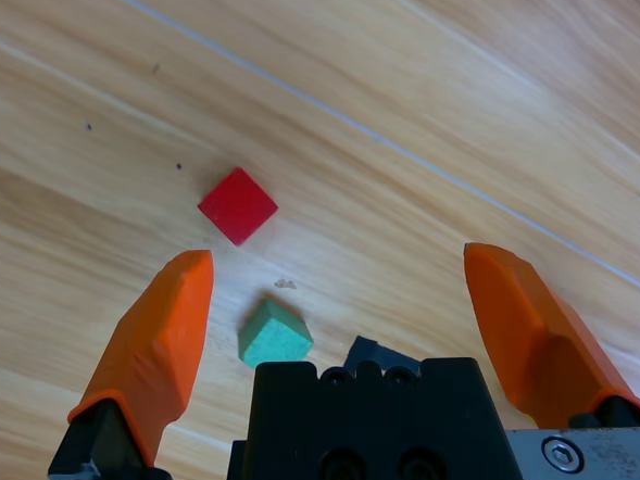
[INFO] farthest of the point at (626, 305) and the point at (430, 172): point at (626, 305)
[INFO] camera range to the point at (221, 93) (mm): 312
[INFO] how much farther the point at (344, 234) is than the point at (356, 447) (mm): 283
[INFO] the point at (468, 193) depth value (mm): 365
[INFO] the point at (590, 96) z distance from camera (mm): 372
